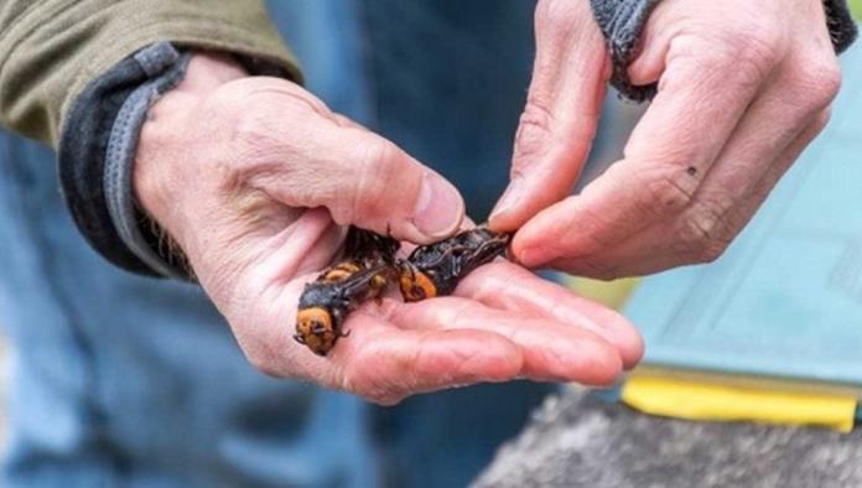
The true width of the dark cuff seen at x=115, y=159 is 8.2 cm.
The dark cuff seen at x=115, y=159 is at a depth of 83.1 cm.
